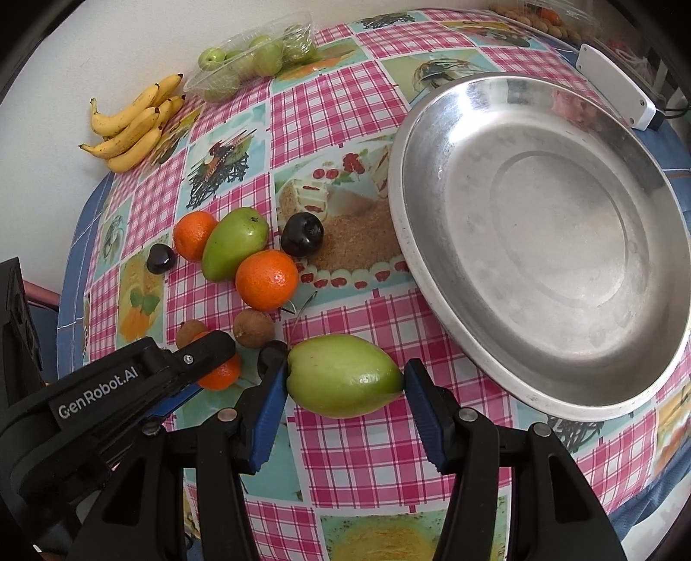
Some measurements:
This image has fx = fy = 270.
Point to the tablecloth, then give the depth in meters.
column 367, row 311, 0.15 m

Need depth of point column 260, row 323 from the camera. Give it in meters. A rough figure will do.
approx. 0.15 m

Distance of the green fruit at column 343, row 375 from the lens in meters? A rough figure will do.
approx. 0.10 m

